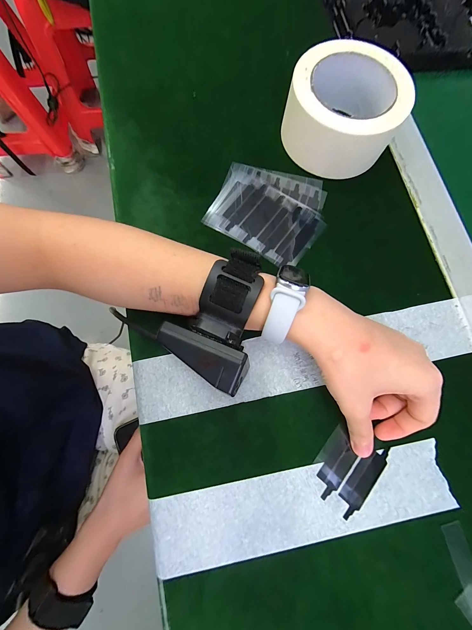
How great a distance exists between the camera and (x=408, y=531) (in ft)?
0.626

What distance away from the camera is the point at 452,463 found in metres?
0.207

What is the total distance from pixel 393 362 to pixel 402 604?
183mm

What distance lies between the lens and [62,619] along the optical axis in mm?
239

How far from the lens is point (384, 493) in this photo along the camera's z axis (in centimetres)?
19.8

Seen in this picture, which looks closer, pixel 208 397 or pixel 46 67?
pixel 208 397

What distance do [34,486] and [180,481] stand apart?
0.230m

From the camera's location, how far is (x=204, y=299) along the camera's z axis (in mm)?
173

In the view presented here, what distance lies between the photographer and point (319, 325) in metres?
0.159

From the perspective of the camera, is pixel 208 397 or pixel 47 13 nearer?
pixel 208 397

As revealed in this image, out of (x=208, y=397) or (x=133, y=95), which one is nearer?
(x=208, y=397)

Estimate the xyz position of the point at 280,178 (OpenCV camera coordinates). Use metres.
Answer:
(0.047, -0.145, 0.267)

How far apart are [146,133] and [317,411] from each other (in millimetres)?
338

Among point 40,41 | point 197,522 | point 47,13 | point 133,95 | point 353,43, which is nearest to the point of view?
point 197,522

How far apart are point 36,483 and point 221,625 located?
0.258m

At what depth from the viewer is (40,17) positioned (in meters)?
0.707

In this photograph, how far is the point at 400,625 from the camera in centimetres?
17.9

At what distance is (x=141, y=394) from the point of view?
209 millimetres

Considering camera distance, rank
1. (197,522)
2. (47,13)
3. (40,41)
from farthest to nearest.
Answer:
(40,41), (47,13), (197,522)

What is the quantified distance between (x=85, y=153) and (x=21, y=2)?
16.76 inches

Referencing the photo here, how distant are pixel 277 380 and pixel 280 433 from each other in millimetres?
43

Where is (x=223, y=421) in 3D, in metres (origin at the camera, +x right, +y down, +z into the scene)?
(-0.011, 0.088, 0.206)

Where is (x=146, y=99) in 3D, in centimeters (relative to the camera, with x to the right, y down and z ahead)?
(-10.4, -25.1, 29.1)
